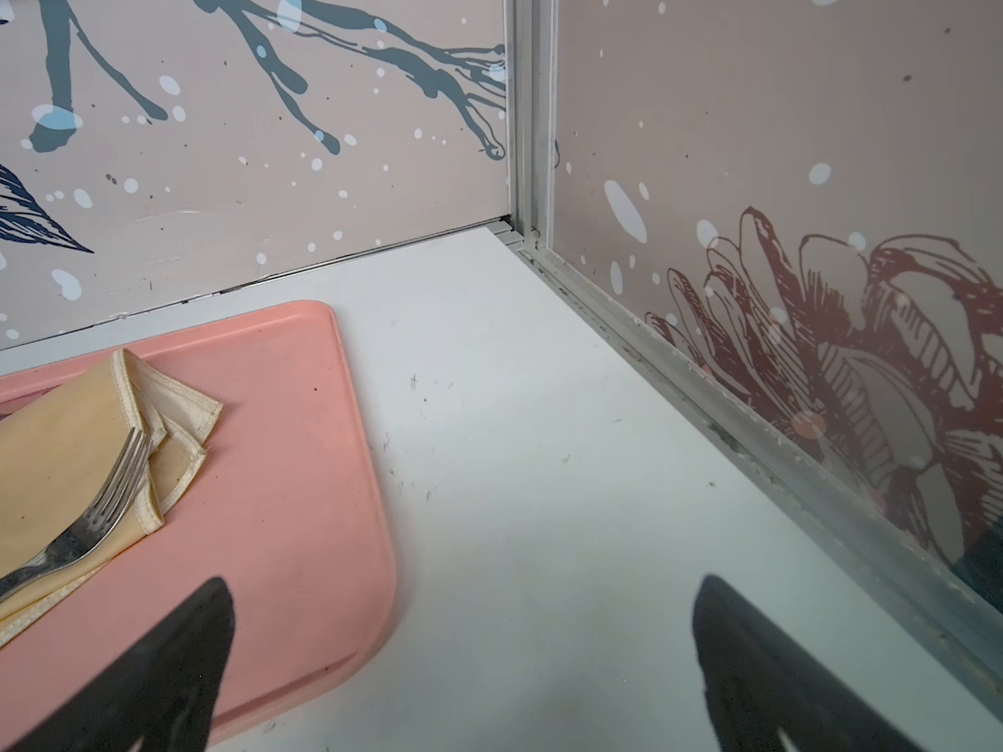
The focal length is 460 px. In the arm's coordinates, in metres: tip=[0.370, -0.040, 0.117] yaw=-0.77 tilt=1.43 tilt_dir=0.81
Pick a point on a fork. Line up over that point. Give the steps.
Fork: pixel (96, 529)
Going straight down, the gripper lands: below the image
Error right in the image: about -0.187 m
Error up in the image: about 0.085 m
Image right, in the arm's axes = (cos(yaw), sin(yaw)) = (cos(-0.77), sin(-0.77)) = (0.718, -0.696)
Image up, in the arm's axes = (-sin(yaw), cos(yaw)) = (0.696, 0.718)
Move = error right * image right + error up * image up = -0.187 * (0.718, -0.696) + 0.085 * (0.696, 0.718) = (-0.075, 0.191) m
Goal = tip + move = (0.370, -0.040) + (-0.075, 0.191) = (0.295, 0.151) m
Length of the move = sqrt((-0.075)^2 + 0.191^2) = 0.205 m
Lined up before moving (within 0.02 m)? 0.205 >= 0.02, so no
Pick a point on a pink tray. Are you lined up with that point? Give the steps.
Pink tray: pixel (308, 429)
Going straight down, the gripper lands: below the image
Error right in the image: about -0.101 m
Error up in the image: about 0.149 m
Image right, in the arm's axes = (cos(yaw), sin(yaw)) = (cos(-0.77), sin(-0.77)) = (0.718, -0.696)
Image up, in the arm's axes = (-sin(yaw), cos(yaw)) = (0.696, 0.718)
Move = error right * image right + error up * image up = -0.101 * (0.718, -0.696) + 0.149 * (0.696, 0.718) = (0.031, 0.177) m
Goal = tip + move = (0.370, -0.040) + (0.031, 0.177) = (0.401, 0.137) m
Length of the move = sqrt(0.031^2 + 0.177^2) = 0.180 m
Lined up (within 0.02 m)? 0.180 >= 0.02, so no
